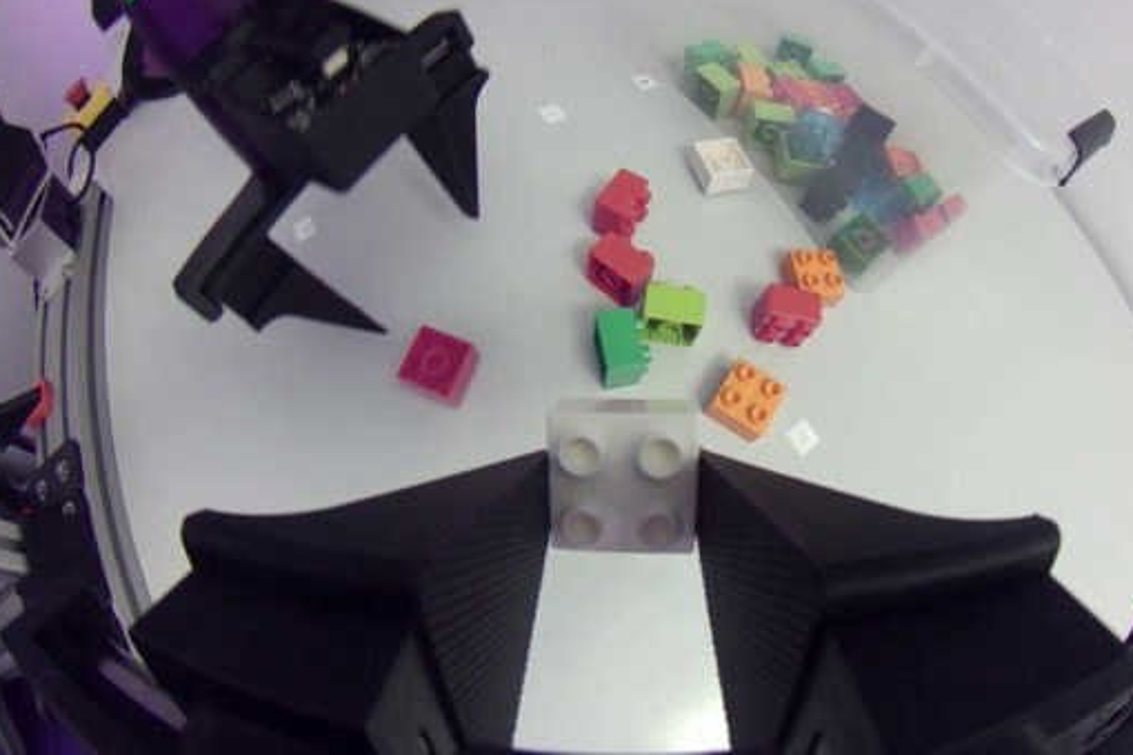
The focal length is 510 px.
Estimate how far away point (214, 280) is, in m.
0.136
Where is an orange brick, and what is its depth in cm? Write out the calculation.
Pixel: (745, 403)
Opposite edges: (728, 429), (764, 373)
Size in pixels = √((764 - 728)² + (429 - 373)²) = 67 px
Physical size ≈ 3.5 cm
Distance from the camera = focal length × physical size / size in pixels = 510 × 3.5 / 67 = 26.6 cm
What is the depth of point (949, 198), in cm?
20.0
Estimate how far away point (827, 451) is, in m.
0.265
